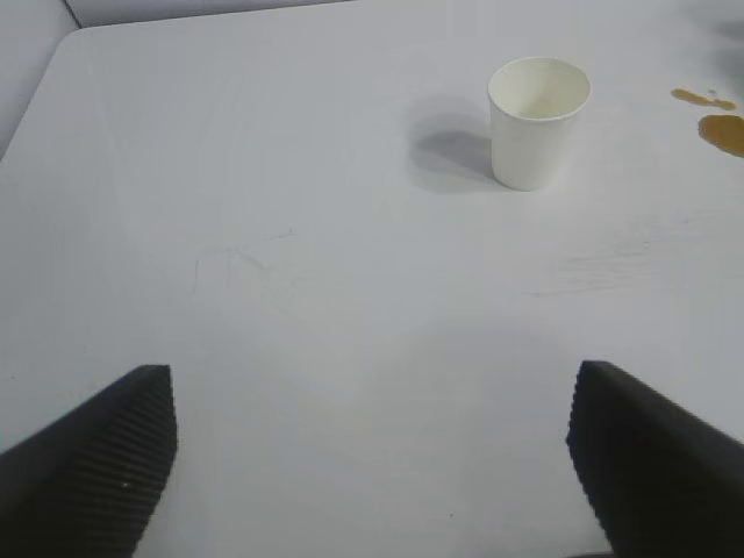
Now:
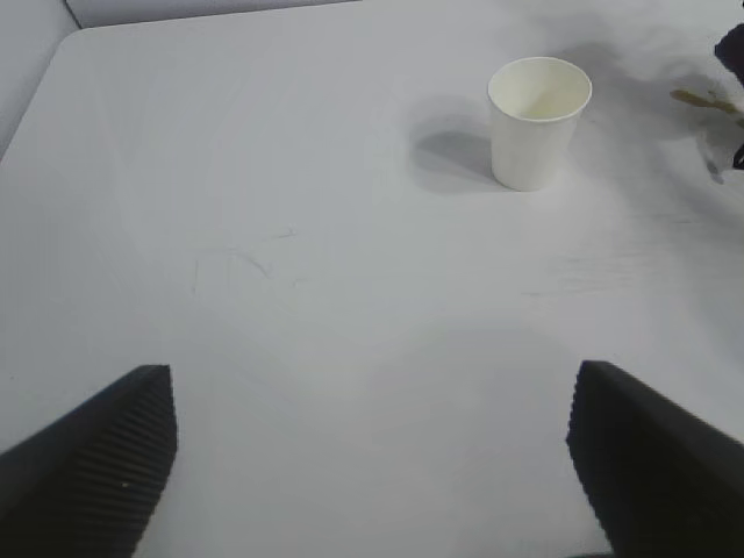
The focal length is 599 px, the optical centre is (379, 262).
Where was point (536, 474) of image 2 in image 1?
[537, 476]
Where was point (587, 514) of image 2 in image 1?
[587, 514]
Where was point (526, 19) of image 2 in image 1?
[527, 18]
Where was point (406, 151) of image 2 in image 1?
[406, 151]
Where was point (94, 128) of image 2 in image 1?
[94, 128]
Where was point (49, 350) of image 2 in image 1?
[48, 351]
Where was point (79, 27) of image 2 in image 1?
[79, 26]
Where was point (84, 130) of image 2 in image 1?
[83, 130]
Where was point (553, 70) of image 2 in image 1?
[555, 69]
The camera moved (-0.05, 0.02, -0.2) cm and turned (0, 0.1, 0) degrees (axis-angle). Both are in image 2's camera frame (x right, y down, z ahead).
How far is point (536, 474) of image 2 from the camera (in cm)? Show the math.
In image 1: (537, 476)
Lens distortion: small
Without the rotation = (537, 476) rotated by (0, -0.1, 0) degrees = (536, 476)
Disparity in y = 476 - 474 = 2 px, too small to triangulate
Depth by eye ~ 34.7 cm
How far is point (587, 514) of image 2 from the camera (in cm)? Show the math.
In image 1: (587, 514)
Lens distortion: small
Without the rotation = (587, 514) rotated by (0, -0.1, 0) degrees = (586, 514)
Disparity in x = 586 - 587 = -1 px, too small to triangulate
Depth by eye ~ 33.2 cm
